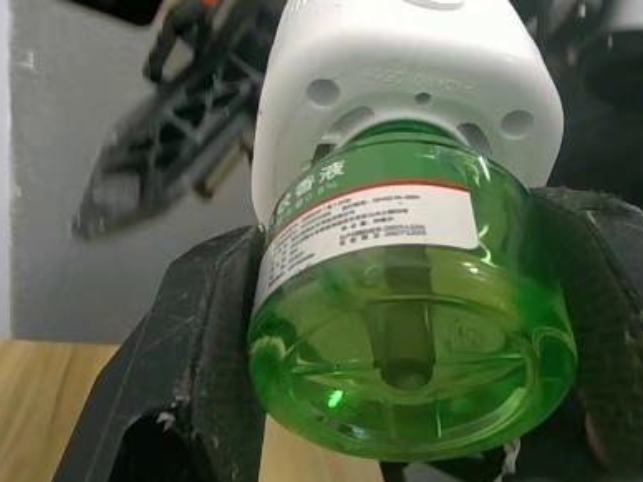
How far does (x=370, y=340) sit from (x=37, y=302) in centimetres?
73.8

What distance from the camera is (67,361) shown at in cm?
48.5

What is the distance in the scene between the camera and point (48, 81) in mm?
625

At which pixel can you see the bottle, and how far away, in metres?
(403, 307), 0.081 metres

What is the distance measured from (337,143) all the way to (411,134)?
2.1 cm

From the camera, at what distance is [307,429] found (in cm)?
9.8

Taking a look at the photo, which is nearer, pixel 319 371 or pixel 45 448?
pixel 319 371

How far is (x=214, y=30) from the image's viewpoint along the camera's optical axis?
20.5 centimetres

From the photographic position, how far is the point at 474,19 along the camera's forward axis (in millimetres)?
114

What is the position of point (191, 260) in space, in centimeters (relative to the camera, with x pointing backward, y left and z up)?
(-8.9, 1.7, -0.3)

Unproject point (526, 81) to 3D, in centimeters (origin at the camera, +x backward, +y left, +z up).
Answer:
(-10.9, -3.5, 2.7)

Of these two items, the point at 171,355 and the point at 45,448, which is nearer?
the point at 171,355

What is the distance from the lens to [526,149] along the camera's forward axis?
121 mm

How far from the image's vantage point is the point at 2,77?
2.016 ft

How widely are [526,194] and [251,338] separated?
0.147 ft

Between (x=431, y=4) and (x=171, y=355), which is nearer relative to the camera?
(x=171, y=355)

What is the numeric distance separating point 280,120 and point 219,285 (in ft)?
0.143

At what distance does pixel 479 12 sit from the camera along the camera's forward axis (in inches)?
4.61
